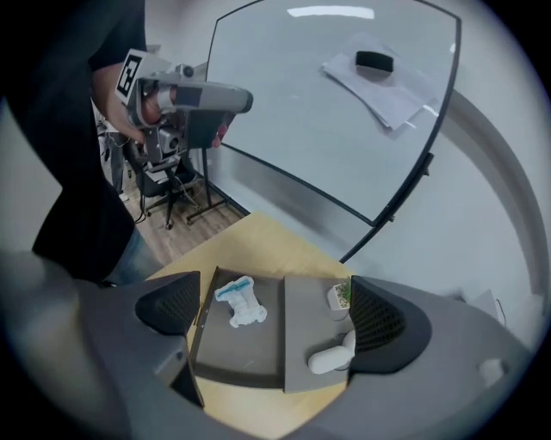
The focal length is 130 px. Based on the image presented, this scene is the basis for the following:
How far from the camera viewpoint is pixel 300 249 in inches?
16.45

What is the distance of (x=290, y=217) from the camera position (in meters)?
1.09

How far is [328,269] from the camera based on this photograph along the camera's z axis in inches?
14.76

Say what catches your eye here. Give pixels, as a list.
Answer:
- box floor (245, 351)

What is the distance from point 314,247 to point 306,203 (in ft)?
1.77

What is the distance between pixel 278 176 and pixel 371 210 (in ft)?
2.30

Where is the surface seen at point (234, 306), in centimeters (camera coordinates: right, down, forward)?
(-8.6, 18.5, 23.3)

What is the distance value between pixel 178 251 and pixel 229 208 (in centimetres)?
85.3

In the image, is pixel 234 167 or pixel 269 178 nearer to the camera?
pixel 269 178

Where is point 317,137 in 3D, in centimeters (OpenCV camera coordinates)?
(15.2, -29.4, 42.1)

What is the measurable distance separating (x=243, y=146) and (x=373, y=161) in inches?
24.74

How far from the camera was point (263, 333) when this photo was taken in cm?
21.9

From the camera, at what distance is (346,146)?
0.38 meters

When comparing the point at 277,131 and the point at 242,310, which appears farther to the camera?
the point at 277,131

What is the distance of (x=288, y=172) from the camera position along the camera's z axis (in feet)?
1.87

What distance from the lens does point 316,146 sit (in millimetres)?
438

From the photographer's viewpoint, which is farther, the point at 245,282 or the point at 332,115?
the point at 332,115

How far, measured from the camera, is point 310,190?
846 millimetres
